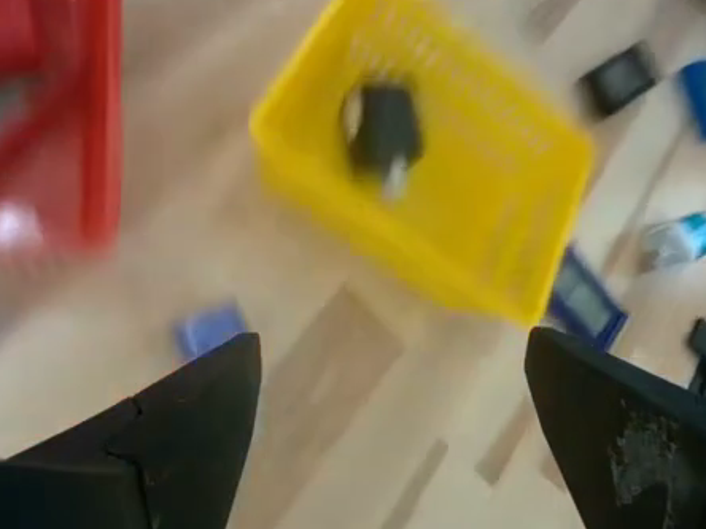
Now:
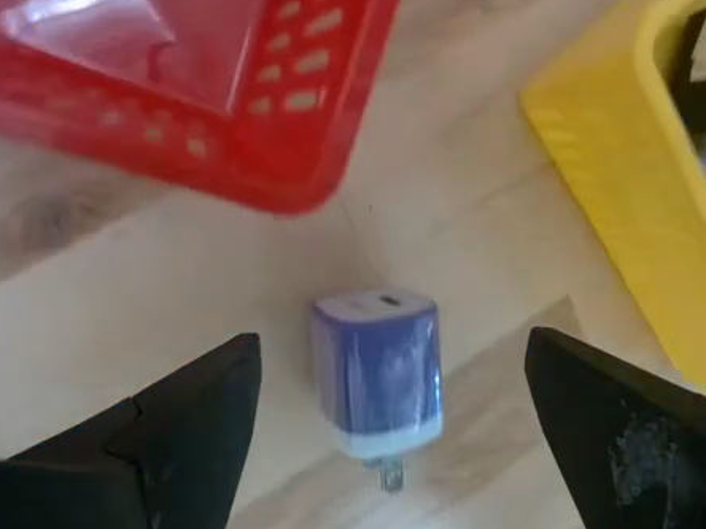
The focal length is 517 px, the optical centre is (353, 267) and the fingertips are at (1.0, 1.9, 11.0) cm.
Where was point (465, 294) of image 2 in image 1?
[273, 296]
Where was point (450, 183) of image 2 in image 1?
[236, 231]
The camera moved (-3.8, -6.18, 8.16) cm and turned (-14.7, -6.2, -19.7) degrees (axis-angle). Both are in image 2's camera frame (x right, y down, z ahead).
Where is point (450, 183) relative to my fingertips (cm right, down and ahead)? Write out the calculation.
Same point in image 1: (236, 231)
Lens distortion: small
With the camera's turn undone = (236, 231) rotated by (14.7, 6.2, 19.7) degrees = (331, 66)
Shift in x = 331 - 450 = -119 px
Pixels from centre = 331 - 353 = -22 px
Depth = (focal length * move right - pixels from centre * move ahead) / shift = (517 * (-3.8) - (-22) * 8.16) / (-119) = (-1964.6 - (-179.52)) / (-119) = -1785.08 / (-119) = 15.0 cm
Right of the camera = (x - centre x) * depth / focal length = (450 - 353) * 15.0 / 517 = 2.8 cm
Down from the camera = (y - centre y) * depth / focal length = (183 - 267) * 15.0 / 517 = -2.4 cm
Offset = (right, down, depth) - fingertips = (2.8, -2.4, 15.0) - (1.0, 1.9, 11.0) = (1.8, -4.3, 4.0) cm
Is that point where the fingertips would close? no
